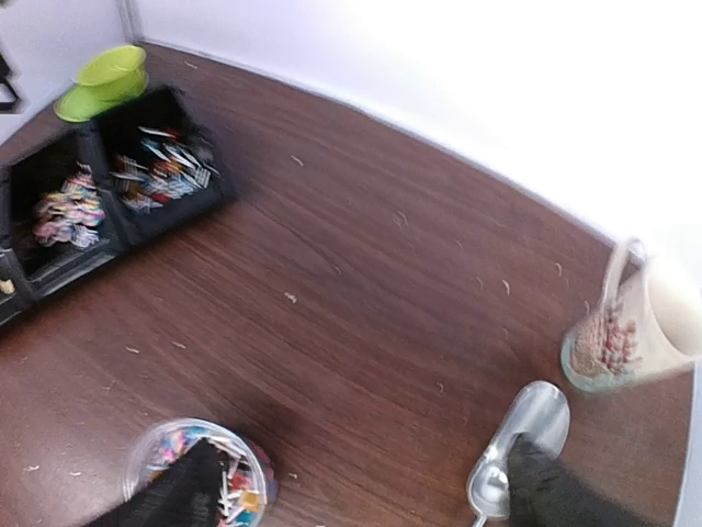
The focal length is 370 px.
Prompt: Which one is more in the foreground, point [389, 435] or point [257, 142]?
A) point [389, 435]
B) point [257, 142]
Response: A)

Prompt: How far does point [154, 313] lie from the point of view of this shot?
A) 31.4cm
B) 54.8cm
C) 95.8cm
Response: A)

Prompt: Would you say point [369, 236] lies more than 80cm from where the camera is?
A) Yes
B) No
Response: B)

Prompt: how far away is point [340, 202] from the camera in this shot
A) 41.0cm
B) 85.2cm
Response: A)

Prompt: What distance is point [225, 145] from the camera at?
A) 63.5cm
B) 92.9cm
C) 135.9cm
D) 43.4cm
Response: D)

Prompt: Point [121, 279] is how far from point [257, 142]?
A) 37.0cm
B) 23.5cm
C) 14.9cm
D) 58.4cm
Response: B)

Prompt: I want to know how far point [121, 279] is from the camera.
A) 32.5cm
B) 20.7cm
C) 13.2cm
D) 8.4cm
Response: A)

